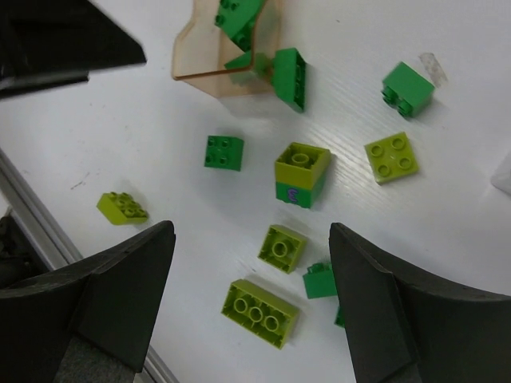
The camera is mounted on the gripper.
Q1. Say whether the long lime brick at (x=259, y=313) appears up or down from the small lime brick at (x=282, y=247) in the image.
A1. Down.

Q2. Say right or left: where are the gripper jaws relative to the small lime brick at (x=282, y=247) in the photo?
A2. Left.

